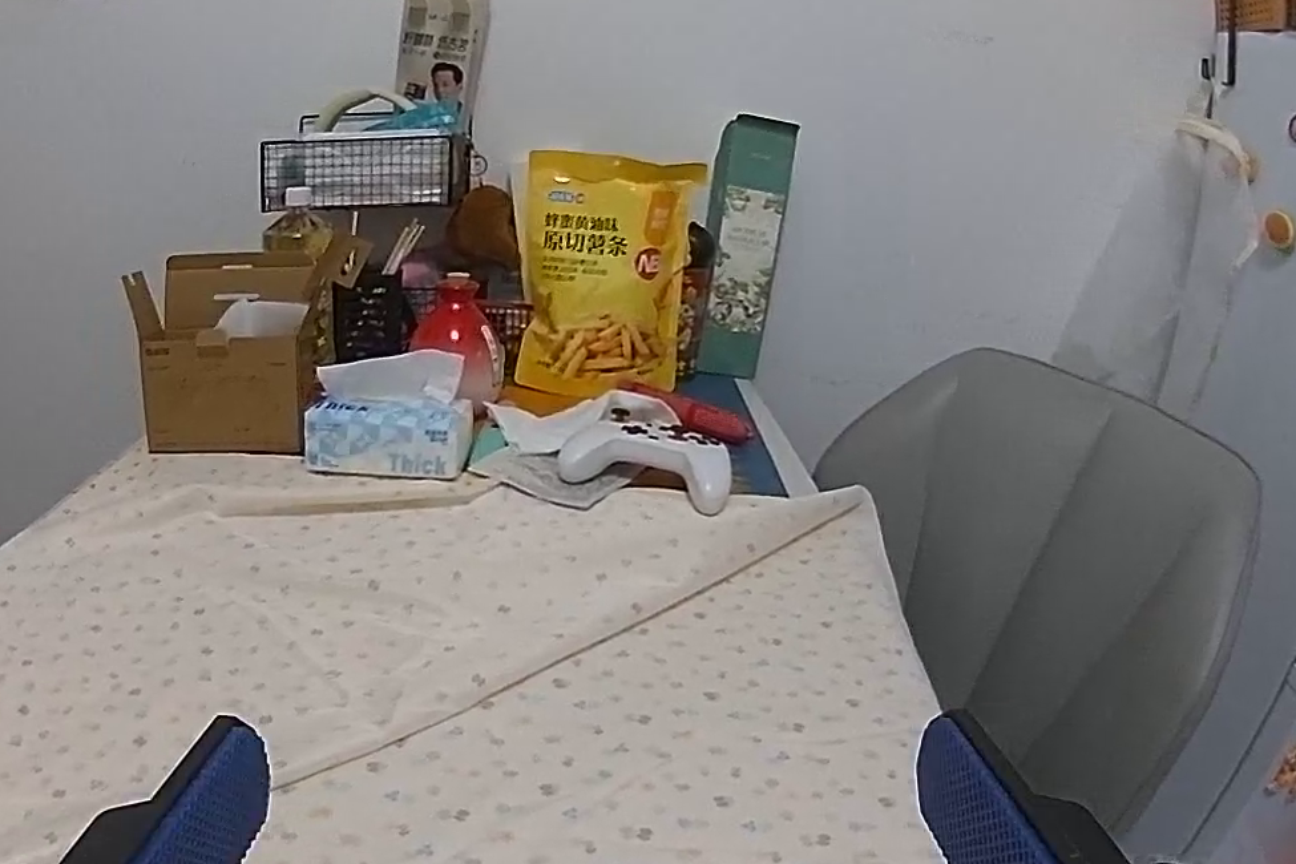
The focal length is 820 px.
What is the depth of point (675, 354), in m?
0.978
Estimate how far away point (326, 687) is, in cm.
44.4
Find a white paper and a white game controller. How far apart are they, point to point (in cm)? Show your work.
White paper: at (415, 375), depth ≈ 69.8 cm
White game controller: at (614, 441), depth ≈ 72.1 cm
Gap in the image plane ≈ 18.3 cm
Depth gap = 72.1 − 69.8 = 2.3 cm
Distance = √(gap in the image plane² + depth gap²) = √(18.3² + 2.3²) = 18.4 cm
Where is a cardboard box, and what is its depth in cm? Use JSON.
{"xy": [216, 394], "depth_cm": 69.8}
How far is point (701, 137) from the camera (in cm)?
104.1
